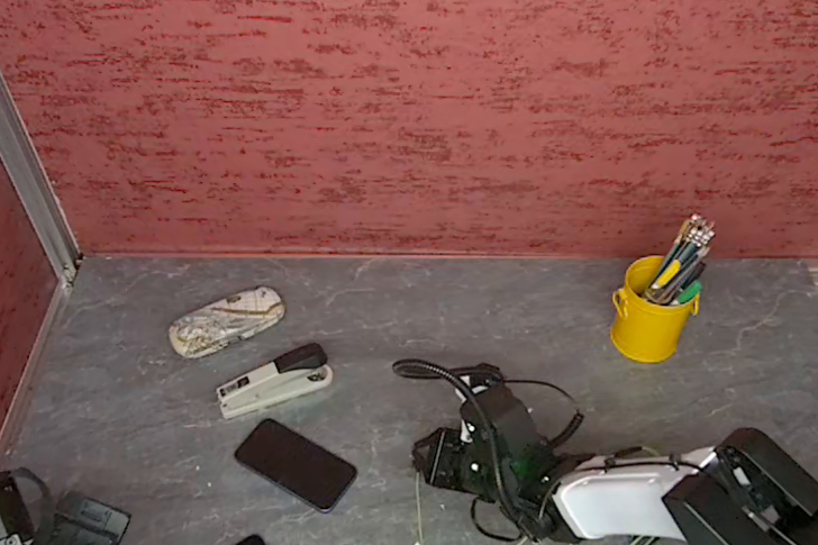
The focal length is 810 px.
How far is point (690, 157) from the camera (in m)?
1.119
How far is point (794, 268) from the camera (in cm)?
124.0
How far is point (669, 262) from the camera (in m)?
1.054
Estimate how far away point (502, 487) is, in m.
0.790
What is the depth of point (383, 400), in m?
1.082
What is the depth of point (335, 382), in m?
1.096
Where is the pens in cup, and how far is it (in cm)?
(679, 279), 105.1 cm
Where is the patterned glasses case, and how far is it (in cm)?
(239, 314), 112.9 cm
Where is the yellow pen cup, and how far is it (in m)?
(643, 330), 1.094 m
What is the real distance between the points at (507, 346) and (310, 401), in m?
0.283
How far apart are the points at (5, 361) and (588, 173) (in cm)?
84.3
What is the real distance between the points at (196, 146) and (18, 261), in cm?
30.1
